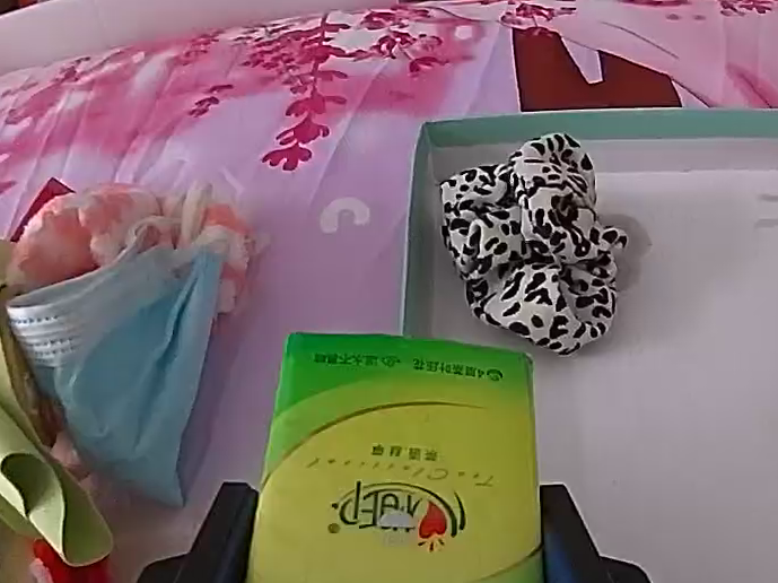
Operator: If you rotated the image a full 360 degrees, which side of the green tissue pack would the black-and-white scrunchie be on, left or right? Answer in JSON.
Robot: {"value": "right"}
Operator: Which way does the green tissue pack slide in the picture if it's pulled away from the black-and-white scrunchie, right or left? Answer in JSON.
Robot: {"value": "left"}
Operator: If the two were slid sideways, each keeping its distance from the camera, until they overlapped in the picture, which of the green tissue pack or the black-and-white scrunchie would be on top? Answer in JSON.
Robot: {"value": "the green tissue pack"}
Operator: Using a heat-style depth colormap where near is light and far is dark, would the black-and-white scrunchie or the green tissue pack be the lighter patch? Answer the black-and-white scrunchie or the green tissue pack. Answer in JSON.
Robot: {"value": "the green tissue pack"}
